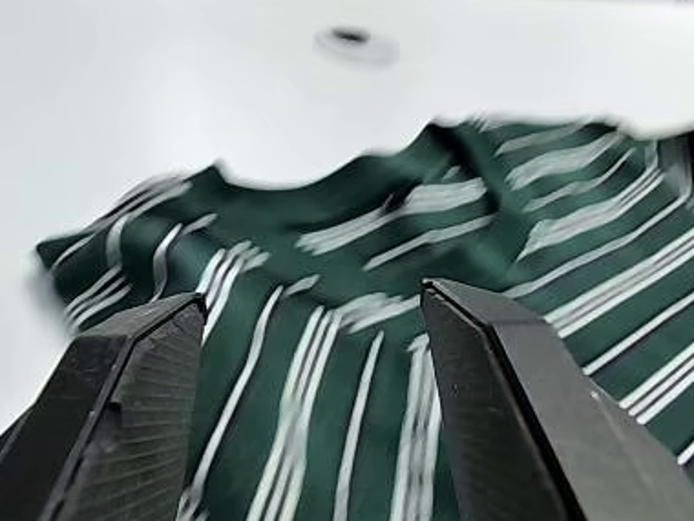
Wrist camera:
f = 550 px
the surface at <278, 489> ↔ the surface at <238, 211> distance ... 13.0 centimeters
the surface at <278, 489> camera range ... 15.5 centimeters
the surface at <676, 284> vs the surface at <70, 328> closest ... the surface at <70, 328>
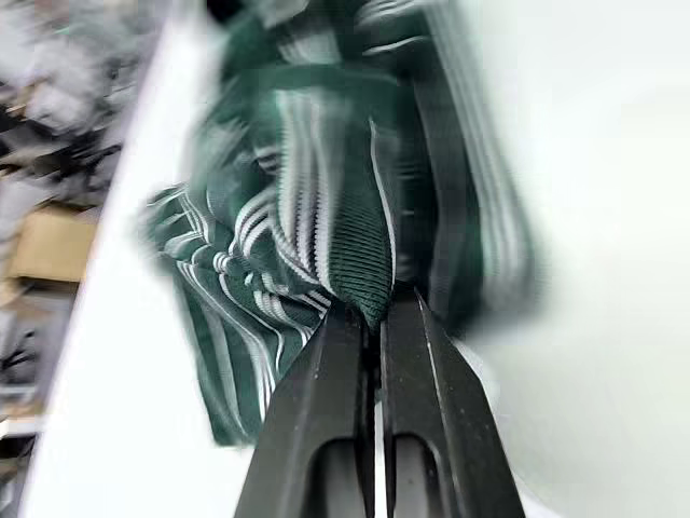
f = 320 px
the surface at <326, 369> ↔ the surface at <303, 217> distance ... 3.8 centimeters
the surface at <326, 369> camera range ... 6.2 centimeters
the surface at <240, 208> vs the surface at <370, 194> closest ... the surface at <370, 194>
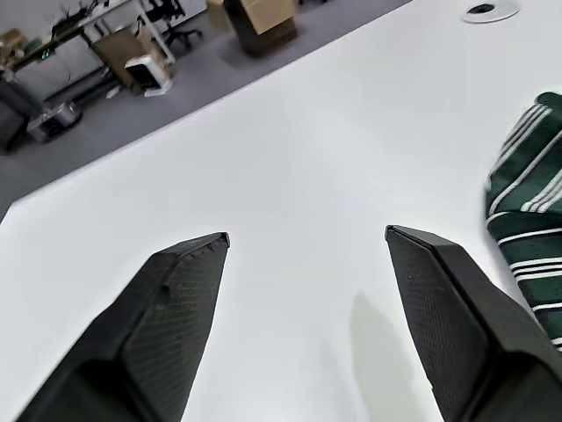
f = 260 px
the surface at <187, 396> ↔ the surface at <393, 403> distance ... 11.2 centimeters
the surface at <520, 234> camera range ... 15.6 centimeters
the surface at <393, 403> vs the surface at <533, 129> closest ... the surface at <393, 403>
